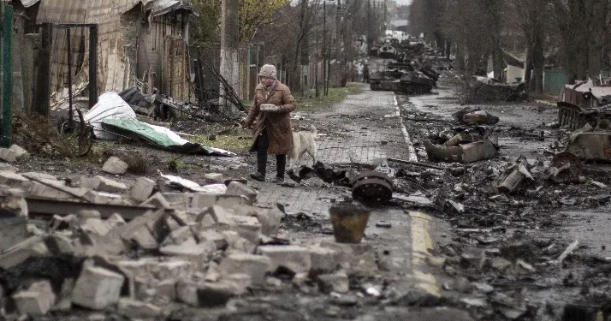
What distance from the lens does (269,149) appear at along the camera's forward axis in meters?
12.9

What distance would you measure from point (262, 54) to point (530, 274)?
101 feet

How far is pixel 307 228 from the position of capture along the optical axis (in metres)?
8.92

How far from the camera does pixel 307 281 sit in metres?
6.45

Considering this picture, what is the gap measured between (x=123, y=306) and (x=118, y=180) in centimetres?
577

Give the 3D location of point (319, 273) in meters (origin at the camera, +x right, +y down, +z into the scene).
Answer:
(0.10, 0.80, 6.61)

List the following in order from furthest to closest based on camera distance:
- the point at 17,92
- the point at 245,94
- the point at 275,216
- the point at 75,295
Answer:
the point at 245,94 > the point at 17,92 > the point at 275,216 > the point at 75,295

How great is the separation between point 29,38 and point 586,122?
517 inches

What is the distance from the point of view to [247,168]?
1402 centimetres

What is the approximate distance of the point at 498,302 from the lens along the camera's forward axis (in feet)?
21.9

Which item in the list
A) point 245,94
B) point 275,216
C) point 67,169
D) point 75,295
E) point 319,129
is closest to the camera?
point 75,295

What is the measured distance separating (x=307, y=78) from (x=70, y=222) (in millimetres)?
36741

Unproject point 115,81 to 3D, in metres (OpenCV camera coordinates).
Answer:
(-4.65, -1.93, 22.90)

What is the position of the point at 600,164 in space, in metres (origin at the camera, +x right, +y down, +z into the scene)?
(5.60, 0.08, 17.74)

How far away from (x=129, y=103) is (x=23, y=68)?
5335mm

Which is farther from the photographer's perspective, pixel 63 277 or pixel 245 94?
pixel 245 94

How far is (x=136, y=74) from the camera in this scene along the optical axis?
23.5 meters

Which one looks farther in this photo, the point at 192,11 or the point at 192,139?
the point at 192,11

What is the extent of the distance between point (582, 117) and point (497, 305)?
676 inches

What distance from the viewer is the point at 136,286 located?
5.78 meters

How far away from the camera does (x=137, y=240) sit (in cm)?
679

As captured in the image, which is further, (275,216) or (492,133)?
(492,133)

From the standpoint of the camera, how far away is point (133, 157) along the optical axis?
12.3 meters
